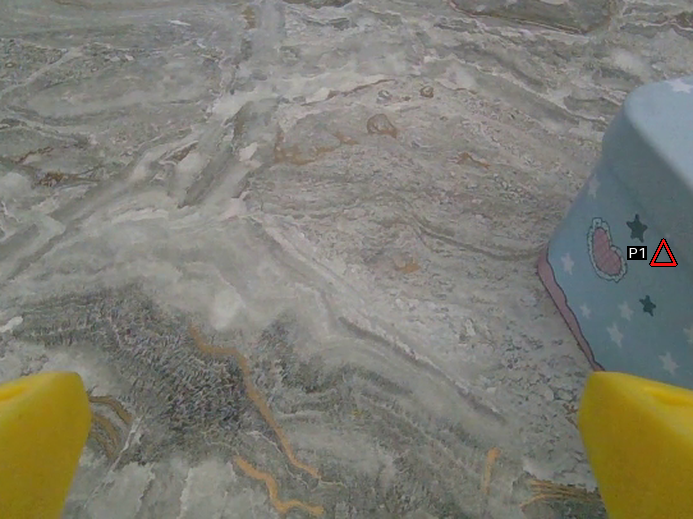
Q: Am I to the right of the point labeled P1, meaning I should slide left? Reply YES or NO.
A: NO.
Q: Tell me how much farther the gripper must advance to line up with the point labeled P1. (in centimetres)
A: 3.6 cm.
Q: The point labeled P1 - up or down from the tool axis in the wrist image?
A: Up.
